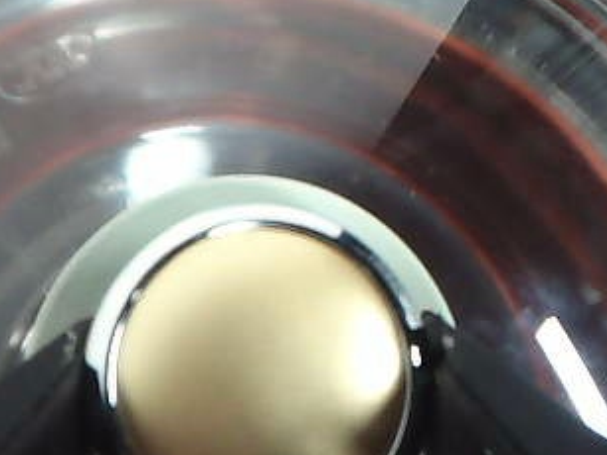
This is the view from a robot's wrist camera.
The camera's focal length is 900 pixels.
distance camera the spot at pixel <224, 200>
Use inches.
5.2 in, roughly.
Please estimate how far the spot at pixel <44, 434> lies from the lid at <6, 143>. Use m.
About 0.098 m, straight-line.
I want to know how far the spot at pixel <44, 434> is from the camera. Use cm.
Roughly 9.9 cm.
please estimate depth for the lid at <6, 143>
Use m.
The depth is 0.182 m.
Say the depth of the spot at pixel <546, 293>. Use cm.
Maybe 19.1 cm.
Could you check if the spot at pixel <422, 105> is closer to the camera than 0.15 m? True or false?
False.
